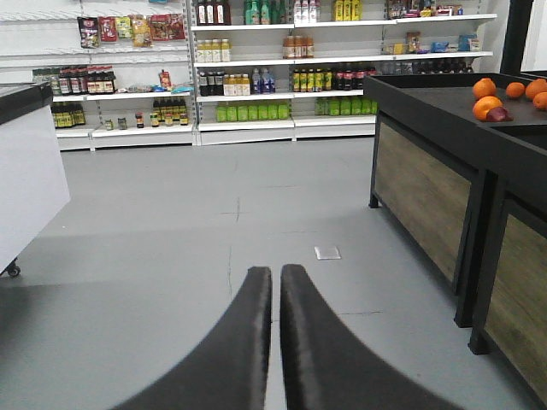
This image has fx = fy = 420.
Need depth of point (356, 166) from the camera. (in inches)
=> Around 128.1 in.
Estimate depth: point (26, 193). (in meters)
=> 1.537 m or so.
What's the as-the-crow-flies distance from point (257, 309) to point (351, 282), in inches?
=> Roughly 70.8 in in a straight line.
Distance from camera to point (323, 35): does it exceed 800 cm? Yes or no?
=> No
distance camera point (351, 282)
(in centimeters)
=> About 181.7 cm.
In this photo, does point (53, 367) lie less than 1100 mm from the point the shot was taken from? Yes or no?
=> No
